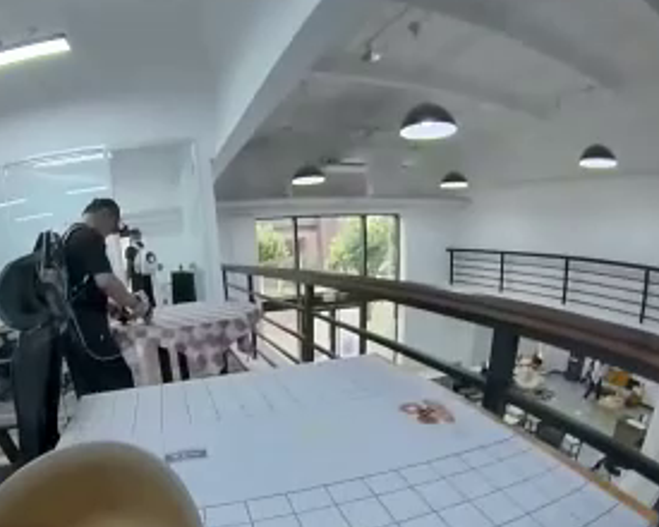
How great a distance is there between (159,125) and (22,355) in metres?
3.501

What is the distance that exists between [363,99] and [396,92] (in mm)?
509

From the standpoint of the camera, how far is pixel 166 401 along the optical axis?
0.873 meters

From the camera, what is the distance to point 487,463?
25.05 inches

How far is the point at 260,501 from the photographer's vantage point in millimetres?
492

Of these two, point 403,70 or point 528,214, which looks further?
point 528,214

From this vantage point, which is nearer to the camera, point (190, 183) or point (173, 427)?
point (173, 427)

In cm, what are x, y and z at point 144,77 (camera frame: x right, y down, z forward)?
(-169.5, -199.2, 337.5)

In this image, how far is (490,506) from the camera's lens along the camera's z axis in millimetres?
511

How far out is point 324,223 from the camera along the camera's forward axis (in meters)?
7.204

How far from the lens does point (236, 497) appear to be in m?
0.499

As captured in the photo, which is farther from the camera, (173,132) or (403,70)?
(403,70)

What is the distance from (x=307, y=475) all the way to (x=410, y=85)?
222.36 inches

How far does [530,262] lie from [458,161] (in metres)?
2.274

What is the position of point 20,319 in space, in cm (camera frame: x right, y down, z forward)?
(-69.4, 9.1, 63.1)

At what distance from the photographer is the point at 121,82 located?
10.760ft

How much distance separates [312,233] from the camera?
7122 millimetres
